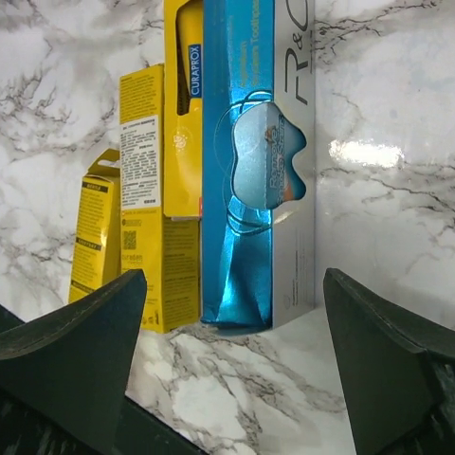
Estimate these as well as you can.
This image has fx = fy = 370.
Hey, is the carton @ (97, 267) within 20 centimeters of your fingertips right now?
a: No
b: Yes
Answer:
b: Yes
